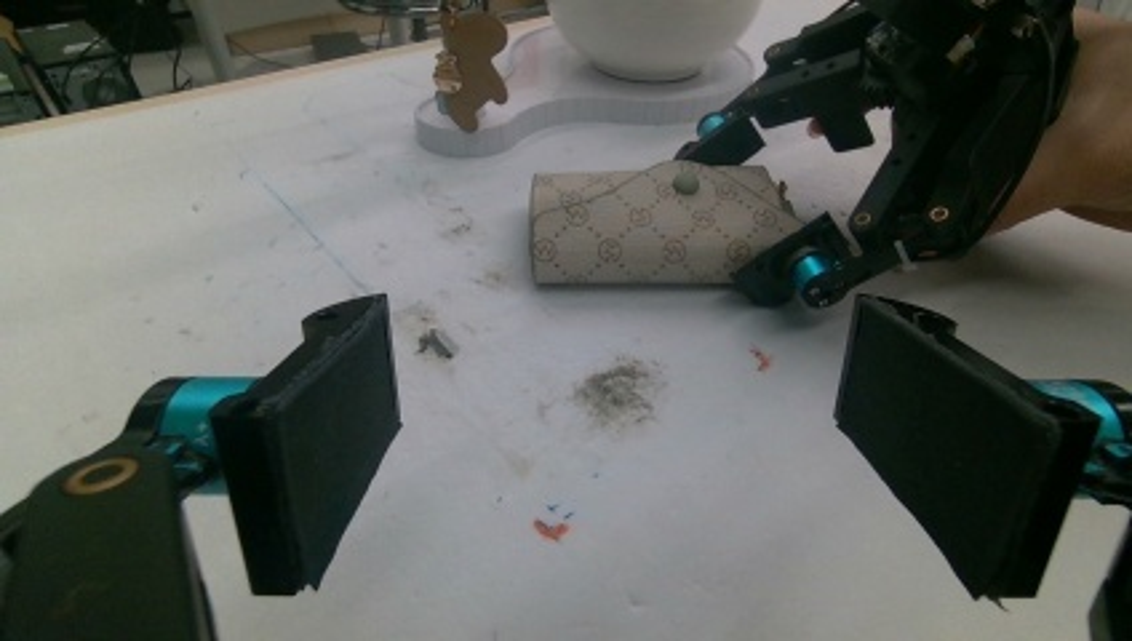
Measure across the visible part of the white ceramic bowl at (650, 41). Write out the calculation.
True size ≈ 10.0 cm
Edge pixels: (567, 41), (735, 41)
Apparent size = 735 − 567 = 168 px
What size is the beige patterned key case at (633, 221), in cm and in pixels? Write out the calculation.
True size ≈ 10.1 cm
Edge pixels: (532, 221), (796, 221)
Apparent size = 796 − 532 = 264 px
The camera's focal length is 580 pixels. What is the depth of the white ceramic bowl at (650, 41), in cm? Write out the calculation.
Depth = focal length × true size ÷ apparent size = 580 × 10.0 ÷ 168 = 34.5 cm
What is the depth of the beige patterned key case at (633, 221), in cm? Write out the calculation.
Depth = focal length × true size ÷ apparent size = 580 × 10.1 ÷ 264 = 22.2 cm
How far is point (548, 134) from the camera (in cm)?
33.5
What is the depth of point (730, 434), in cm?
17.6
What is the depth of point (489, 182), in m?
0.290
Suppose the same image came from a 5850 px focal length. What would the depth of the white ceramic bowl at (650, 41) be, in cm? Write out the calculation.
Depth = focal length × true size ÷ apparent size = 5850 × 10.0 ÷ 168 = 348.2 cm
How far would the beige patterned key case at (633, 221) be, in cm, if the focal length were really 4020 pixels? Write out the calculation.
Depth = focal length × true size ÷ apparent size = 4020 × 10.1 ÷ 264 = 153.8 cm
